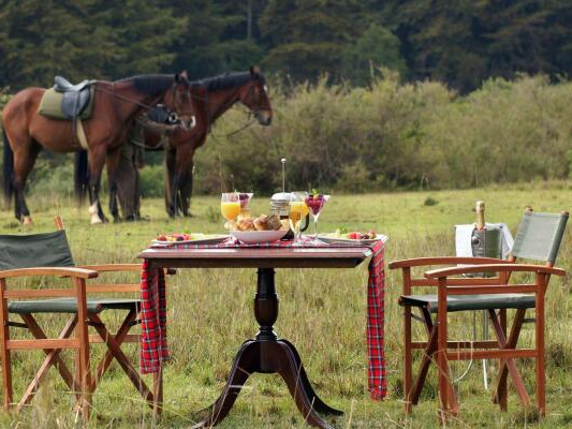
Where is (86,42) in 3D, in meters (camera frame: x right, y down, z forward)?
(-6.38, -5.51, 68.37)

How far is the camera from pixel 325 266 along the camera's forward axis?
366 inches

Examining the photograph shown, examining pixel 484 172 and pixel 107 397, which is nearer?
pixel 107 397

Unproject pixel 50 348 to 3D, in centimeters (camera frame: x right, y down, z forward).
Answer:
(-112, 64, 1019)

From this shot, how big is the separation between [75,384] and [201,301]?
4.20 metres

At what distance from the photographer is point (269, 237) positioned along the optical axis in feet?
32.4

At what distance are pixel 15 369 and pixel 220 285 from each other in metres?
3.46

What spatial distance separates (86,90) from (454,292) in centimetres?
1899

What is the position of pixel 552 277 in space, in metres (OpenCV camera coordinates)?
(2.12, 0.50, 17.06)

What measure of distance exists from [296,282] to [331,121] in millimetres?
26014

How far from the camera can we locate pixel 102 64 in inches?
2749

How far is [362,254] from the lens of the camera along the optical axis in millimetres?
9217

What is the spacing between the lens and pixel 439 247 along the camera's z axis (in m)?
19.1

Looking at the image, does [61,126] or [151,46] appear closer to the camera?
[61,126]

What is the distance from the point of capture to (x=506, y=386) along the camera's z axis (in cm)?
1085

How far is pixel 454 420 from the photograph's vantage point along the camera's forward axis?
32.9ft

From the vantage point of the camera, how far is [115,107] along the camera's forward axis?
28.4 meters

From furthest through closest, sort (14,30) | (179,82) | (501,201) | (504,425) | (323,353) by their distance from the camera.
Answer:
(14,30)
(501,201)
(179,82)
(323,353)
(504,425)

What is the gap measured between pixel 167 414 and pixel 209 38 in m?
68.6

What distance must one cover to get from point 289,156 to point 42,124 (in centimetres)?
1281

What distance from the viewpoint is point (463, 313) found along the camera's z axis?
1461 centimetres

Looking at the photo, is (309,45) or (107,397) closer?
(107,397)

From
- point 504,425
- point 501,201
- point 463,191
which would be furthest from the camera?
point 463,191
